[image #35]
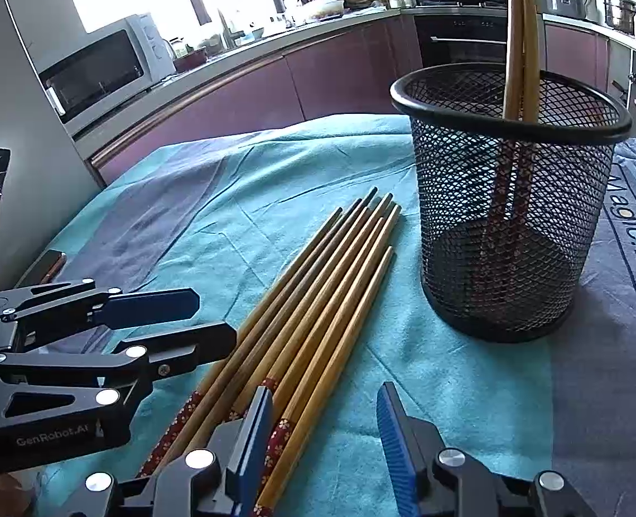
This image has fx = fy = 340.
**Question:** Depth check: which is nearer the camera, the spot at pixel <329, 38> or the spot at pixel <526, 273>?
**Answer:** The spot at pixel <526, 273>.

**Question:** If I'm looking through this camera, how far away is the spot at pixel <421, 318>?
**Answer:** 15.3 centimetres.

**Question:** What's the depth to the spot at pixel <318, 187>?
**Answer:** 26.2 centimetres.

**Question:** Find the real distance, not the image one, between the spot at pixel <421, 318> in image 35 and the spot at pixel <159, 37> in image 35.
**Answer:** 108.5 centimetres.

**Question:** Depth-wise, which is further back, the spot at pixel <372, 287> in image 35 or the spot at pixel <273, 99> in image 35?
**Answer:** The spot at pixel <273, 99> in image 35.

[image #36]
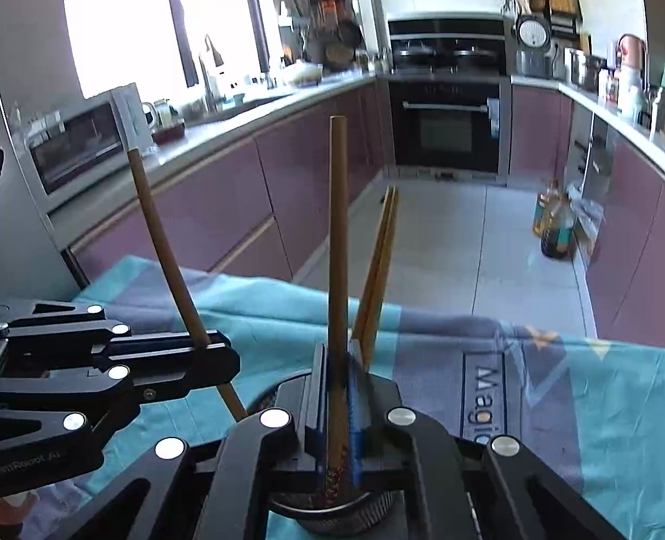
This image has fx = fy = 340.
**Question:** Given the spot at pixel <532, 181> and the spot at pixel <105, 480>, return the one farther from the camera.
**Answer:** The spot at pixel <532, 181>.

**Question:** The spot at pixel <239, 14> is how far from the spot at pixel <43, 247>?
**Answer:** 207.9 centimetres.

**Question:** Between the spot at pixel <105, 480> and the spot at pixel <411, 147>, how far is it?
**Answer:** 242.0 centimetres.

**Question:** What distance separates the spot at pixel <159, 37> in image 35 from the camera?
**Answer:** 79.2 centimetres.

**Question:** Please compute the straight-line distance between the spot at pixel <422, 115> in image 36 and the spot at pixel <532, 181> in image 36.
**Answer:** 89.1 centimetres.

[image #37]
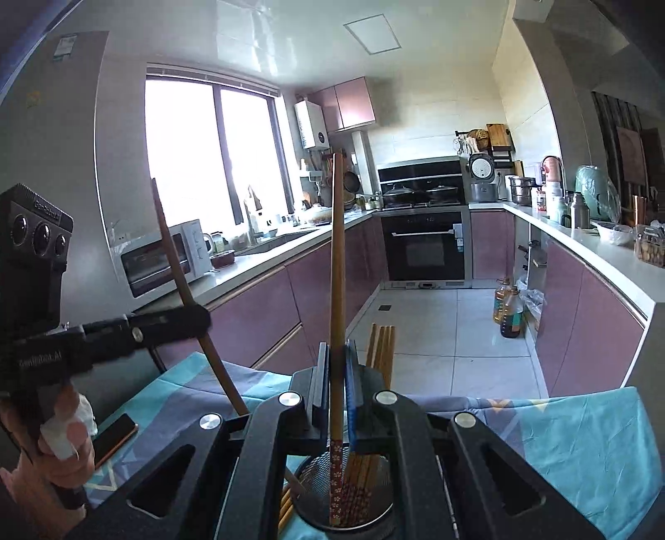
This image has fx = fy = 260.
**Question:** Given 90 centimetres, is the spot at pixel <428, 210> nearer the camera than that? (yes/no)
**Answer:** No.

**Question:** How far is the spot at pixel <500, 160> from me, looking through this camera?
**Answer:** 194.2 centimetres.

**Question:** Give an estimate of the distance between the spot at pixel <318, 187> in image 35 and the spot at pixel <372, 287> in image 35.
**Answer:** 11.9 centimetres.

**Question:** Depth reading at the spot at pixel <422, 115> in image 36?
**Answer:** 206.5 centimetres.

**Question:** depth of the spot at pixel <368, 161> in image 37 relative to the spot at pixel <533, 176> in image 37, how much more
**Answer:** 103.7 centimetres.

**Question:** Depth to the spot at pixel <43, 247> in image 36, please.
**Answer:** 44.0 centimetres.

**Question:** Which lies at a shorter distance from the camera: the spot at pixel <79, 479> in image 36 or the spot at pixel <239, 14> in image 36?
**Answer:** The spot at pixel <79, 479> in image 36.

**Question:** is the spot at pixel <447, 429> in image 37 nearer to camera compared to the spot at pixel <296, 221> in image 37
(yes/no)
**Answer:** Yes.

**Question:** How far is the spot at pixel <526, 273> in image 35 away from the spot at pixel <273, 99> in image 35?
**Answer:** 105.1 centimetres.

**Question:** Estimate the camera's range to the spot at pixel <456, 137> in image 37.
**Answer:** 208.8 centimetres.

